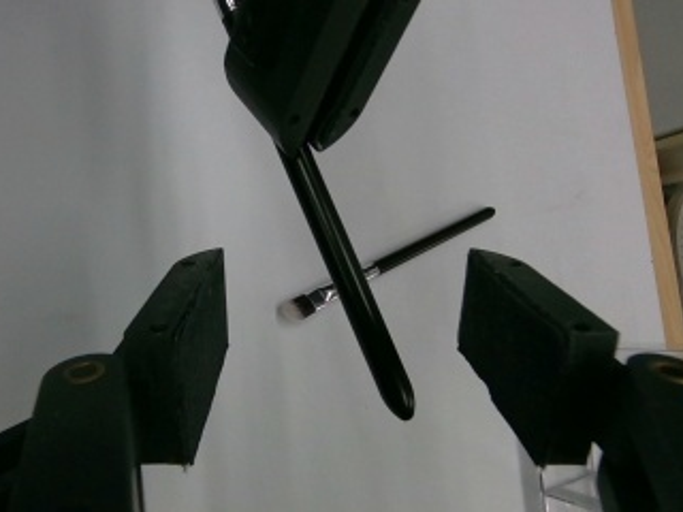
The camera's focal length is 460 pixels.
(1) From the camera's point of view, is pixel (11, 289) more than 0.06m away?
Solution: yep
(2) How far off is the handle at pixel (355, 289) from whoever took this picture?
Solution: 10.8cm
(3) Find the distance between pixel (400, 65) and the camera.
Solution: 26.1cm
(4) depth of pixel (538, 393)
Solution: 7.7cm
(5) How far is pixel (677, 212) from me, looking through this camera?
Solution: 170.8cm
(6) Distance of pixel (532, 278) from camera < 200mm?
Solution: yep
